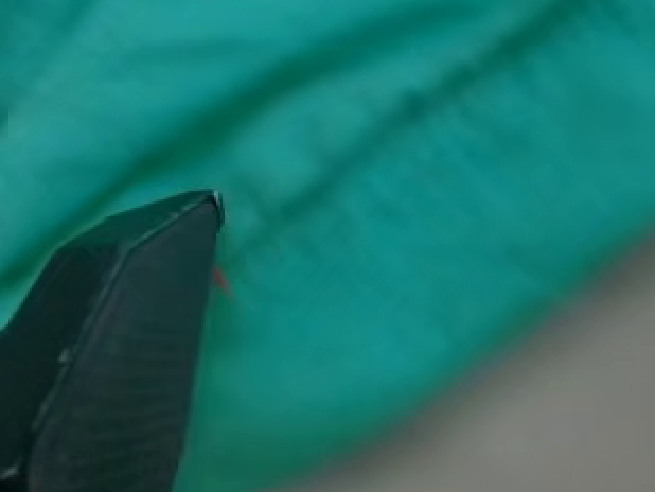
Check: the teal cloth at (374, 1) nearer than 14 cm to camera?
yes
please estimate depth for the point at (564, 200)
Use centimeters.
9 cm, roughly.
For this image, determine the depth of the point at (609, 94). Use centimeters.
About 9 cm from the camera.
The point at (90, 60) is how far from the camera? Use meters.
That's 0.10 m.
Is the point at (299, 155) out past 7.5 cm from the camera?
yes
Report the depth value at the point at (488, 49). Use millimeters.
Approximately 96 mm.
